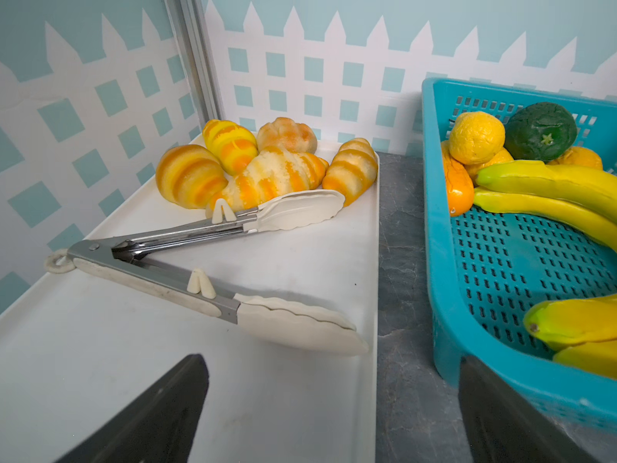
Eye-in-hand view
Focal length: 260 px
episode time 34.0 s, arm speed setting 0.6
(1) does the teal basket @ 437,240 exceed 20 cm in distance from the camera
Yes or no?
Solution: no
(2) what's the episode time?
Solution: The episode time is 34.0 s.
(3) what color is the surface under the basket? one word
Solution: Gray
(4) Compute the norm of the vector from the white tray @ 76,361 to the point at 292,358. Measure in centimetres. Tell me briefly.
Solution: ~14.7 cm
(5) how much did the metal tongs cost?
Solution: Can't tell the price of the tongs from a photo.
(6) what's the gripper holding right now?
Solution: nothing
(7) I'm trying to figure out if the point at 112,157 or the point at 315,256 is closer to the camera. Which? Tell me briefly.
Solution: Should be the point at 315,256.
